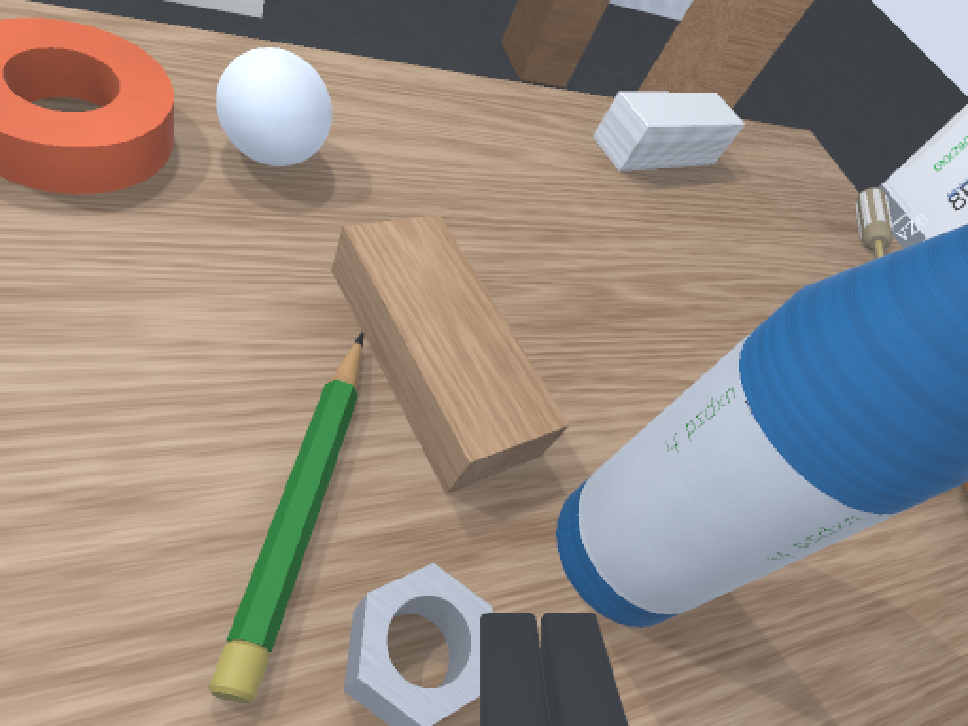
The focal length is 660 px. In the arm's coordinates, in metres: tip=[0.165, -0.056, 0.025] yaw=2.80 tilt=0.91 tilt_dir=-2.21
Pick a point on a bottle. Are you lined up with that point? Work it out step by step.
Bottle: at (785, 441)
Where the gripper would land if it went straight down: (455, 687)
Offset right in the image ≈ 0.041 m
Offset up in the image ≈ 0.033 m
Image right, in the arm's axes = (cos(yaw), sin(yaw)) = (cos(2.80), sin(2.80)) = (-0.942, 0.335)
Image up, in the arm's axes = (-sin(yaw), cos(yaw)) = (-0.335, -0.942)
Move = offset right × image right + offset up × image up = 0.041 × (-0.942, 0.335) + 0.033 × (-0.335, -0.942) = (-0.050, -0.017) m
Goal = tip + move = (0.165, -0.056) + (-0.050, -0.017) = (0.115, -0.073) m
Length of the move = √((-0.050)² + (-0.017)²) = 0.053 m
Lined up (within 0.02 m)? 0.053 ≥ 0.02, so no
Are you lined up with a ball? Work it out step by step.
Ball: at (273, 106)
Where the gripper would land if it went straight down: (455, 687)
Offset right in the image ≈ -0.072 m
Offset up in the image ≈ 0.170 m
Image right, in the arm's axes = (cos(yaw), sin(yaw)) = (cos(2.80), sin(2.80)) = (-0.942, 0.335)
Image up, in the arm's axes = (-sin(yaw), cos(yaw)) = (-0.335, -0.942)
Move = offset right × image right + offset up × image up = -0.072 × (-0.942, 0.335) + 0.170 × (-0.335, -0.942) = (0.011, -0.184) m
Goal = tip + move = (0.165, -0.056) + (0.011, -0.184) = (0.176, -0.240) m
Length of the move = √(0.011² + (-0.184)²) = 0.184 m
Lined up (within 0.02 m)? 0.184 ≥ 0.02, so no
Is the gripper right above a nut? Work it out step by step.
Nut: at (373, 662)
Where the gripper would land if it went straight down: (455, 687)
Offset right in the image ≈ -0.019 m
Offset up in the image ≈ 0.004 m
Image right, in the arm's axes = (cos(yaw), sin(yaw)) = (cos(2.80), sin(2.80)) = (-0.942, 0.335)
Image up, in the arm's axes = (-sin(yaw), cos(yaw)) = (-0.335, -0.942)
Move = offset right × image right + offset up × image up = -0.019 × (-0.942, 0.335) + 0.004 × (-0.335, -0.942) = (0.017, -0.010) m
Goal = tip + move = (0.165, -0.056) + (0.017, -0.010) = (0.182, -0.066) m
Length of the move = √(0.017² + (-0.010)²) = 0.01972 m
Lined up (within 0.02 m)? 0.01972 < 0.02, so yes
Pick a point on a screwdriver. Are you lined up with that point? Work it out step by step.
Screwdriver: at (874, 220)
Where the gripper would land if it went straight down: (455, 687)
Offset right in the image ≈ 0.253 m
Offset up in the image ≈ 0.260 m
Image right, in the arm's axes = (cos(yaw), sin(yaw)) = (cos(2.80), sin(2.80)) = (-0.942, 0.335)
Image up, in the arm's axes = (-sin(yaw), cos(yaw)) = (-0.335, -0.942)
Move = offset right × image right + offset up × image up = 0.253 × (-0.942, 0.335) + 0.260 × (-0.335, -0.942) = (-0.325, -0.160) m
Goal = tip + move = (0.165, -0.056) + (-0.325, -0.160) = (-0.160, -0.216) m
Length of the move = √((-0.325)² + (-0.160)²) = 0.362 m
Lined up (within 0.02 m)? 0.362 ≥ 0.02, so no
